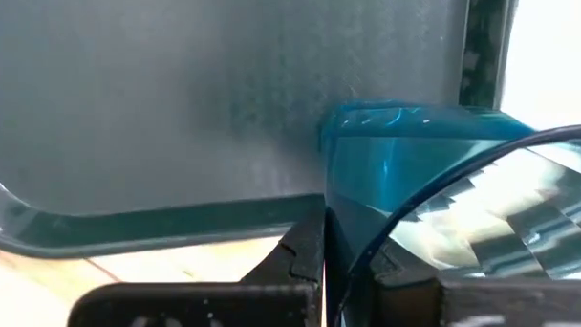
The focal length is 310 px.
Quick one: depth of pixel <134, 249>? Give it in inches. Close to 8.3 inches.
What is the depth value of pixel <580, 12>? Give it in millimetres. Depth: 221 millimetres.
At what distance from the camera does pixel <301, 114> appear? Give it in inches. Pixel <301, 114> sits about 8.6 inches away.
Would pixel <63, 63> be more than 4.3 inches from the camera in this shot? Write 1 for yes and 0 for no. 1
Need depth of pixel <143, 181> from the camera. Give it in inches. I'd estimate 8.5 inches.
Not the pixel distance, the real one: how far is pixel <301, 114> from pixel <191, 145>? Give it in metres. Estimated: 0.079 metres.
